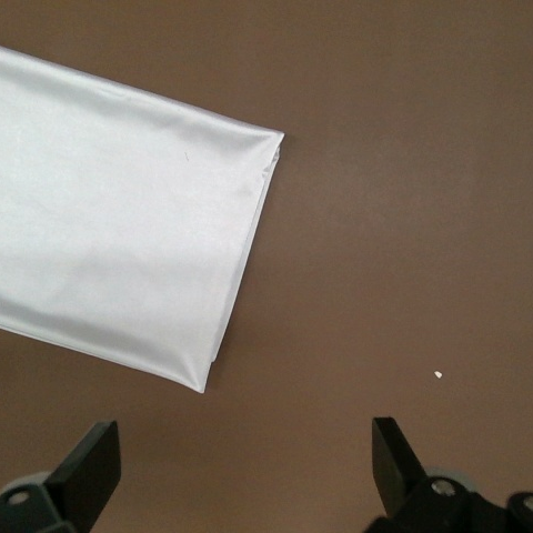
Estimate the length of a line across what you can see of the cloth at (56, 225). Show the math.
Actual size ≈ 34.4 cm
Edge pixels: (24, 334), (101, 80)
Apparent size = √((101 − 24)² + (334 − 80)²) = 265 px
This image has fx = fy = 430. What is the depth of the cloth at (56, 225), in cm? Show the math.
Distance from the camera = focal length × actual size ÷ apparent size = 430 × 34.4 ÷ 265 = 55.8 cm
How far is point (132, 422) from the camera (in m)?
0.580
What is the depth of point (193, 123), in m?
0.544
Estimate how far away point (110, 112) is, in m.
0.543
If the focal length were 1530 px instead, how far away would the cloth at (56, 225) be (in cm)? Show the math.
Distance from the camera = focal length × actual size ÷ apparent size = 1530 × 34.4 ÷ 265 = 198.6 cm
